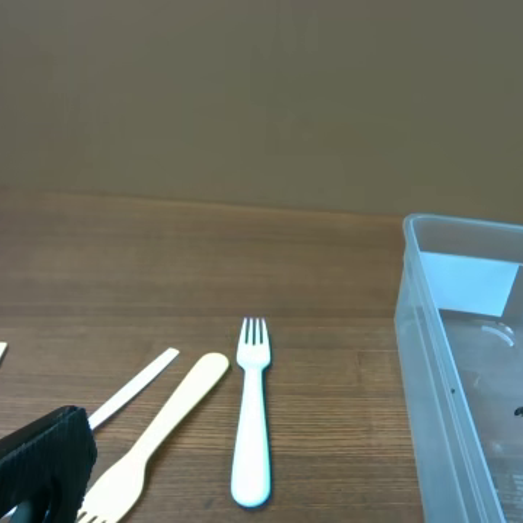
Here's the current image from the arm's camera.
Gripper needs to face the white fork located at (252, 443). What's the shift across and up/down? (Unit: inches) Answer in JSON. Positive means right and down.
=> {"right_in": -1.6, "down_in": 6.2}
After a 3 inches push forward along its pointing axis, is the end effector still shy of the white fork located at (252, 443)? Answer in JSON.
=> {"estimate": true}
